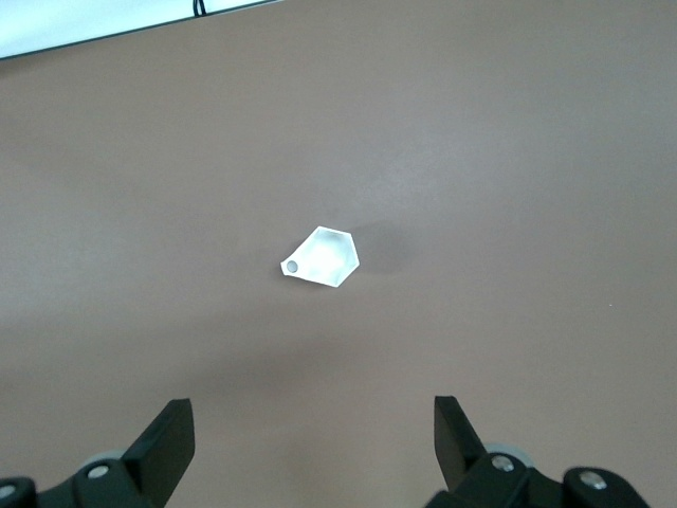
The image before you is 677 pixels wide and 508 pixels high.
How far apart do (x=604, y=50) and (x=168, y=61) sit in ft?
2.222

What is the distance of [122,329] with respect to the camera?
67.5cm

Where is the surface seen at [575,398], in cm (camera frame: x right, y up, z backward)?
(38.6, -23.5, -66.7)

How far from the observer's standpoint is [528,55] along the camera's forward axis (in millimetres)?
627

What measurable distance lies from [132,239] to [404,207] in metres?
0.444

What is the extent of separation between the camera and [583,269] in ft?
2.138

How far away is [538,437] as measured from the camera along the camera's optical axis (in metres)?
0.673

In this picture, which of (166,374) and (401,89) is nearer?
(401,89)

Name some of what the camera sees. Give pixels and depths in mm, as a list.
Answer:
- cup [323, 257]: 630 mm

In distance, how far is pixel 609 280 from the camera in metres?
0.652

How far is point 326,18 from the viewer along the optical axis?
24.77 inches

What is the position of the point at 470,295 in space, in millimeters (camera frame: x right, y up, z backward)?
(208, -65, -659)

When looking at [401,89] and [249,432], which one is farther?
[249,432]

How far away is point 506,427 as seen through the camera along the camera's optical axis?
0.673m

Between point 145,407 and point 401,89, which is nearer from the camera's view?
point 401,89

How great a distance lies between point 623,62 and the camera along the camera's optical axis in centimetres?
62.4

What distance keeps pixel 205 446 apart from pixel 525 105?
0.759 m

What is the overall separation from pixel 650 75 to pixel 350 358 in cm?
64.2
